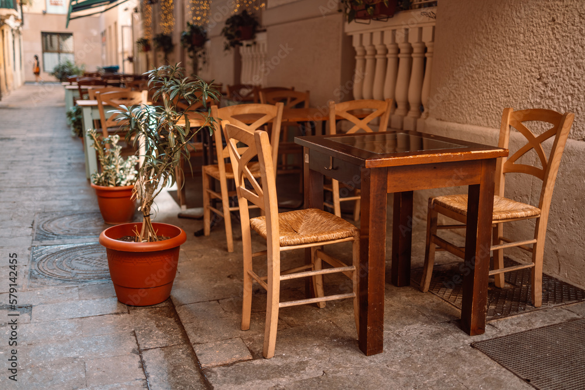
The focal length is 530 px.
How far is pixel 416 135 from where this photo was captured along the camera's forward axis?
9.51ft

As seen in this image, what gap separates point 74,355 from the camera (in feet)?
7.62

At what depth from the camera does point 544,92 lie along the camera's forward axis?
129 inches

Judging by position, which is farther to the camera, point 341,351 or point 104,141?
point 104,141

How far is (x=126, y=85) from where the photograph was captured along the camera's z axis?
888 cm

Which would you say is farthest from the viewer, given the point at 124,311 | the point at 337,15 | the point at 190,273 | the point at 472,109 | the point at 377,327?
the point at 337,15

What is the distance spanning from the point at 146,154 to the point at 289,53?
14.5 feet

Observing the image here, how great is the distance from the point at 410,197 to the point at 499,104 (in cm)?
111

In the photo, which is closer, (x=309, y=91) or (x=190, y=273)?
(x=190, y=273)

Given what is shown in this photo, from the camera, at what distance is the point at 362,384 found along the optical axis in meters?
2.11

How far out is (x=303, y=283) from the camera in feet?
10.4

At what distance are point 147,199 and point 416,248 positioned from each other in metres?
1.93

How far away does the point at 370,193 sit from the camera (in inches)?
85.7

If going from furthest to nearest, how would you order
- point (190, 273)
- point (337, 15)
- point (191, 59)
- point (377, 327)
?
point (191, 59) → point (337, 15) → point (190, 273) → point (377, 327)

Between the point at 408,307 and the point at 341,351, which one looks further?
the point at 408,307

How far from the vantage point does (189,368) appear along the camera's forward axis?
7.38 ft

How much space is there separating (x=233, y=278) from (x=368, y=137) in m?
1.19

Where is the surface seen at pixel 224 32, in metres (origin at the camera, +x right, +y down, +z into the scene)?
(-1.13, -2.71, 8.83)

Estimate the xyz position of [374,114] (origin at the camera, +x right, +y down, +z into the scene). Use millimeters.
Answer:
(589, -579, 3793)

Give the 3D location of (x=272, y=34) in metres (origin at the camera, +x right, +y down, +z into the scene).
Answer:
(-0.28, -2.22, 7.32)

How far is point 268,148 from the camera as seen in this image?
213 centimetres

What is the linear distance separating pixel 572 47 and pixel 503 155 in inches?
48.2

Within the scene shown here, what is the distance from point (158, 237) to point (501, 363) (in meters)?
1.87
